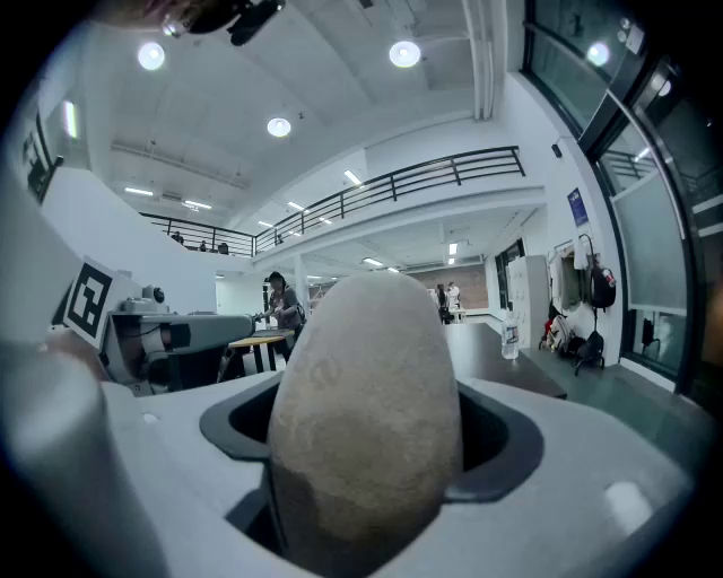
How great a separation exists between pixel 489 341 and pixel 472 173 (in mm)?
3363

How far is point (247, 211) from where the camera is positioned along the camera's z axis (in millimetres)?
5822

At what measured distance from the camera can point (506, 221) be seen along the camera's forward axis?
3.341m

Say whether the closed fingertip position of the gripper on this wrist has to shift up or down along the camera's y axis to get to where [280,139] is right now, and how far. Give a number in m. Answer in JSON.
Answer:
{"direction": "up", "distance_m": 4.111}

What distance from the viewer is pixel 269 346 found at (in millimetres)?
2005

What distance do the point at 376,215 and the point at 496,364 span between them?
3.166 m

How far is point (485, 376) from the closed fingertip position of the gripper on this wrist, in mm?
654

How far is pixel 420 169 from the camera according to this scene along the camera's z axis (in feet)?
10.010

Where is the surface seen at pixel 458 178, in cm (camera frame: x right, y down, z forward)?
(181.5, -212.8, 269.3)

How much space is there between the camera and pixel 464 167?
8.665ft

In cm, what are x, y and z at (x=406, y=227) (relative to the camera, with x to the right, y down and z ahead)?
(82.8, -120.8, 314.9)

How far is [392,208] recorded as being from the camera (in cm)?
305.0

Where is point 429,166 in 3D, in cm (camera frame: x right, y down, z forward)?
(137.4, -255.3, 295.5)

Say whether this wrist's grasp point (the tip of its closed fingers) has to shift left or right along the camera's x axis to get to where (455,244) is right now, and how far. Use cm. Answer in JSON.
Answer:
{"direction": "right", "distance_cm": 243.4}

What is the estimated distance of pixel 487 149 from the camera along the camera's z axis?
2336mm

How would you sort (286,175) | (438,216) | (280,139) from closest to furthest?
(438,216), (280,139), (286,175)

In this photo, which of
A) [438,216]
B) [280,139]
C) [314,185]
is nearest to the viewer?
[438,216]

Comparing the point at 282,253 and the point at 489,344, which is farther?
the point at 282,253

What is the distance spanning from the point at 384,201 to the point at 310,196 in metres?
4.170

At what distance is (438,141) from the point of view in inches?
113.13

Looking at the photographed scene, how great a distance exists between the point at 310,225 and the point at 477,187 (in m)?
3.962

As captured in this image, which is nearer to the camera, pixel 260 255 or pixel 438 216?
pixel 438 216

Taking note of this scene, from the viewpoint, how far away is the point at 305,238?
400.9 cm

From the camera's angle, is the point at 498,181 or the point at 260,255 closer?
the point at 498,181

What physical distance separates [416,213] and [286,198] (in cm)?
557.2

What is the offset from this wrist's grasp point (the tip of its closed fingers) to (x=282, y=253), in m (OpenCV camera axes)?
(-2.266, -1.079, 4.406)

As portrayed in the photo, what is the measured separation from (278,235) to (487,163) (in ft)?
18.704
